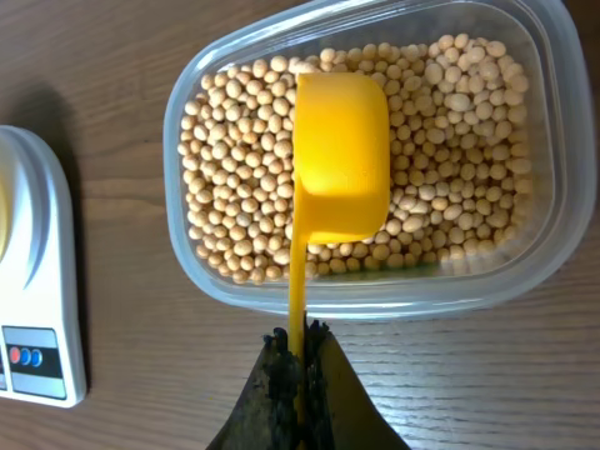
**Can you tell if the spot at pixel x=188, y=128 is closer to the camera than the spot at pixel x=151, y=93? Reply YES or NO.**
YES

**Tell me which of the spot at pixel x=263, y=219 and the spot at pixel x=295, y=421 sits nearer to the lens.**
The spot at pixel x=295, y=421

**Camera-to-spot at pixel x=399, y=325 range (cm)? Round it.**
21 centimetres

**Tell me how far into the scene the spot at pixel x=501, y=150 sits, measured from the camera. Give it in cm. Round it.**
16 centimetres

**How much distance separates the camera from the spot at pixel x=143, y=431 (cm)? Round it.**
28 centimetres

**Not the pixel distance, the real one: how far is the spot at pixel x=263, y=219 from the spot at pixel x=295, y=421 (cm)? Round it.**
12 centimetres

